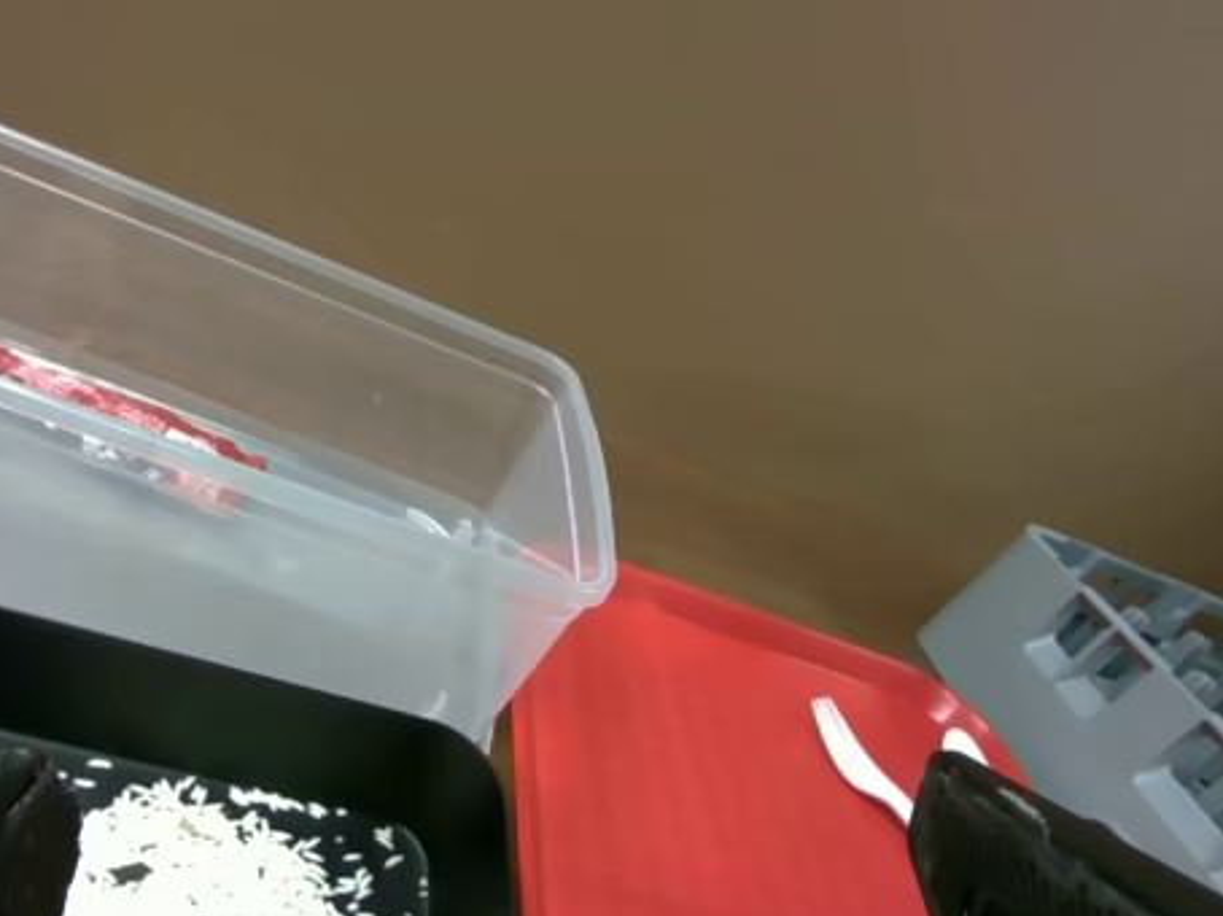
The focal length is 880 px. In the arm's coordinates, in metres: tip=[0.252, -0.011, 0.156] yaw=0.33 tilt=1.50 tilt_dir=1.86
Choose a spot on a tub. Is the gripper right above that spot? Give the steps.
Tub: at (440, 462)
Where the gripper would land: below the image
Offset right in the image ≈ 0.031 m
Offset up in the image ≈ 0.316 m
Image right, in the arm's axes = (cos(yaw), sin(yaw)) = (cos(0.33), sin(0.33)) = (0.946, 0.324)
Image up, in the arm's axes = (-sin(yaw), cos(yaw)) = (-0.324, 0.946)
Move = offset right × image right + offset up × image up = 0.031 × (0.946, 0.324) + 0.316 × (-0.324, 0.946) = (-0.073, 0.309) m
Goal = tip + move = (0.252, -0.011) + (-0.073, 0.309) = (0.179, 0.298) m
Distance to move = √((-0.073)² + 0.309²) = 0.318 m
Lined up (within 0.02 m)? 0.318 ≥ 0.02, so no
